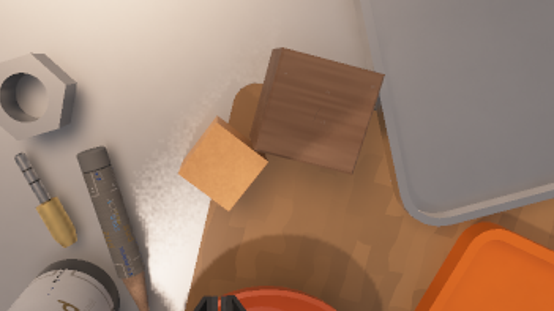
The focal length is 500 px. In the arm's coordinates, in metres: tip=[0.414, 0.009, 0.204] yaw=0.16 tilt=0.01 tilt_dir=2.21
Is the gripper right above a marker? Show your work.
Marker: at (116, 223)
Going straight down, the gripper lands at: (220, 209)
Gap right in the image ≈ -0.056 m
Gap up in the image ≈ -0.003 m
Image right, in the arm's axes = (cos(yaw), sin(yaw)) = (cos(0.16), sin(0.16)) = (0.987, 0.159)
Image up, in the arm's axes = (-sin(yaw), cos(yaw)) = (-0.159, 0.987)
Move = gap right × image right + gap up × image up = -0.056 × (0.987, 0.159) + (-0.003) × (-0.159, 0.987) = (-0.055, -0.012) m
New position = tip + move = (0.414, 0.009) + (-0.055, -0.012) = (0.359, -0.003) m
Distance to move = √((-0.055)² + (-0.012)²) = 0.056 m
Lined up (within 0.02 m)? 0.056 ≥ 0.02, so no
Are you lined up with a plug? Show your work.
Plug: at (49, 206)
Going straight down, the gripper lands at: (220, 209)
Gap right in the image ≈ -0.092 m
Gap up in the image ≈ 0.006 m
Image right, in the arm's axes = (cos(yaw), sin(yaw)) = (cos(0.16), sin(0.16)) = (0.987, 0.159)
Image up, in the arm's axes = (-sin(yaw), cos(yaw)) = (-0.159, 0.987)
Move = gap right × image right + gap up × image up = -0.092 × (0.987, 0.159) + 0.006 × (-0.159, 0.987) = (-0.092, -0.009) m
New position = tip + move = (0.414, 0.009) + (-0.092, -0.009) = (0.322, 0.000) m
Distance to move = √((-0.092)² + (-0.009)²) = 0.092 m
Lined up (within 0.02 m)? 0.092 ≥ 0.02, so no
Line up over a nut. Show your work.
Nut: at (8, 104)
Going straight down, the gripper lands at: (220, 209)
Gap right in the image ≈ -0.109 m
Gap up in the image ≈ 0.060 m
Image right, in the arm's axes = (cos(yaw), sin(yaw)) = (cos(0.16), sin(0.16)) = (0.987, 0.159)
Image up, in the arm's axes = (-sin(yaw), cos(yaw)) = (-0.159, 0.987)
Move = gap right × image right + gap up × image up = -0.109 × (0.987, 0.159) + 0.060 × (-0.159, 0.987) = (-0.117, 0.042) m
New position = tip + move = (0.414, 0.009) + (-0.117, 0.042) = (0.297, 0.051) m
Distance to move = √((-0.117)² + 0.042²) = 0.124 m
Lined up before moving (within 0.02 m)? 0.124 ≥ 0.02, so no
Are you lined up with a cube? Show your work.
Cube: at (223, 163)
Going straight down, the gripper lands at: (220, 209)
Gap right in the image ≈ 0.001 m
Gap up in the image ≈ 0.033 m
Image right, in the arm's axes = (cos(yaw), sin(yaw)) = (cos(0.16), sin(0.16)) = (0.987, 0.159)
Image up, in the arm's axes = (-sin(yaw), cos(yaw)) = (-0.159, 0.987)
Move = gap right × image right + gap up × image up = 0.001 × (0.987, 0.159) + 0.033 × (-0.159, 0.987) = (-0.004, 0.033) m
New position = tip + move = (0.414, 0.009) + (-0.004, 0.033) = (0.410, 0.042) m
Distance to move = √((-0.004)² + 0.033²) = 0.033 m
Lined up (within 0.02 m)? 0.033 ≥ 0.02, so no
